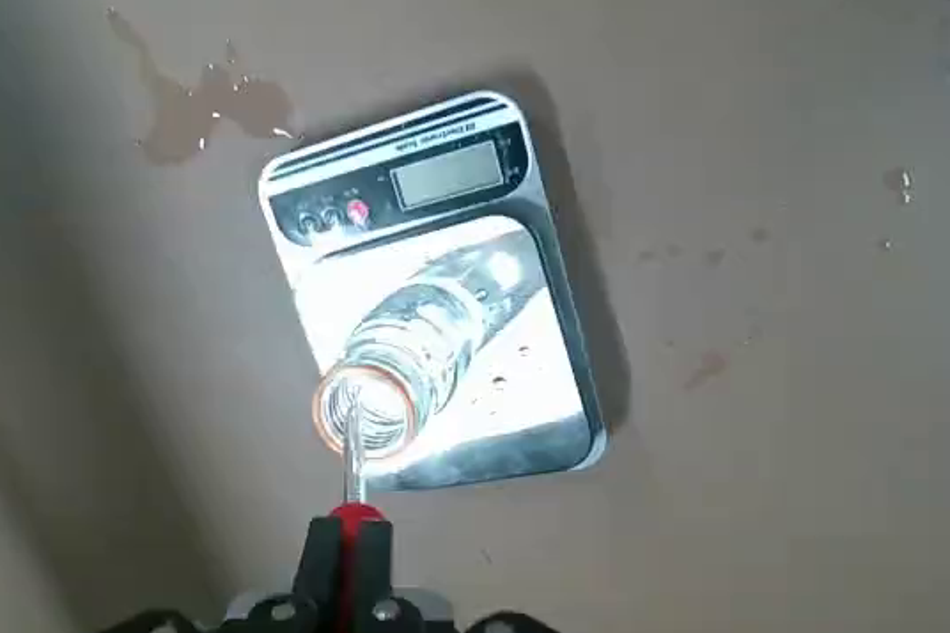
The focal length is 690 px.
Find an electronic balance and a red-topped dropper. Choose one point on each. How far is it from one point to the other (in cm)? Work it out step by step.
Electronic balance: at (435, 289), depth ≈ 33.8 cm
Red-topped dropper: at (348, 486), depth ≈ 18.5 cm
Difference in the image plane ≈ 6.6 cm
Depth difference = 33.8 - 18.5 = 15.3 cm
Straight-line distance = sqrt(difference in the image plane^2 + depth difference^2) = sqrt(6.6^2 + 15.3^2) = 16.7 cm
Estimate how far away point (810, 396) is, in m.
0.342
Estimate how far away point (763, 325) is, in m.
0.337
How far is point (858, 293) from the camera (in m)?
0.320
